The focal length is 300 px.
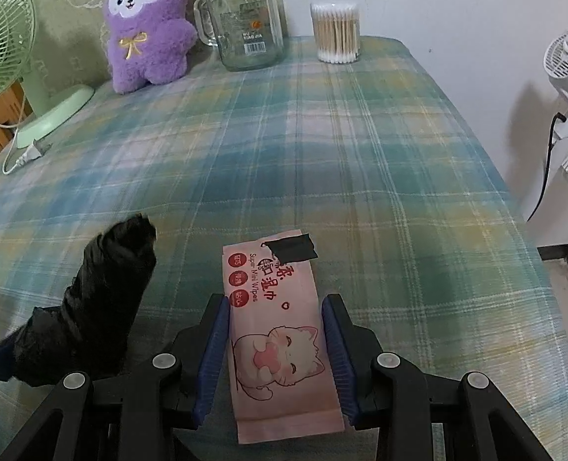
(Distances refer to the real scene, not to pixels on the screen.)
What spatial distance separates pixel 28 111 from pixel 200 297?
2.154 feet

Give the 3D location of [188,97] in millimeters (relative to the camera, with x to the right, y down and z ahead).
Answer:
(-105, -147, 304)

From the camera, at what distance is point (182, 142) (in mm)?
242

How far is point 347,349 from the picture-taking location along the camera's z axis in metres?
0.085

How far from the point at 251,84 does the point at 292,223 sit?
0.205m

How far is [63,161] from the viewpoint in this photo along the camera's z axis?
27.1 centimetres

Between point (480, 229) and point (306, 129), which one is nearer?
point (480, 229)

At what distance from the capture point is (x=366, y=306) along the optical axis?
0.433ft

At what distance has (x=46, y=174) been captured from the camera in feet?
0.861

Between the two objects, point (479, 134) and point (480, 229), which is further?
point (479, 134)

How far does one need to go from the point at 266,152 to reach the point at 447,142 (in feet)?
0.448

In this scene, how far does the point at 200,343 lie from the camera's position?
0.283 ft

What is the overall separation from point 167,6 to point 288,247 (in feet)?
1.202

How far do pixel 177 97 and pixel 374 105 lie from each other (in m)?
0.218

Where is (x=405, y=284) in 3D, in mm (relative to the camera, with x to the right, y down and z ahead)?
(58, 26, 136)

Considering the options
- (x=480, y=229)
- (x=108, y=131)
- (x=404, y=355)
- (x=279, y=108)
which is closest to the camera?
(x=404, y=355)

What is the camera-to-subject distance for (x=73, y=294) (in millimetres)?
110

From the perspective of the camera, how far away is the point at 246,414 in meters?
0.097

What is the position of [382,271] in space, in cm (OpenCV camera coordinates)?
(4.8, 2.0, 14.2)

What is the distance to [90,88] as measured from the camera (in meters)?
0.414

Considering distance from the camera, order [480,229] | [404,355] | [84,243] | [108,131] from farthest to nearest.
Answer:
[108,131]
[84,243]
[480,229]
[404,355]

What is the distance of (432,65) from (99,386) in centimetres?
55.1
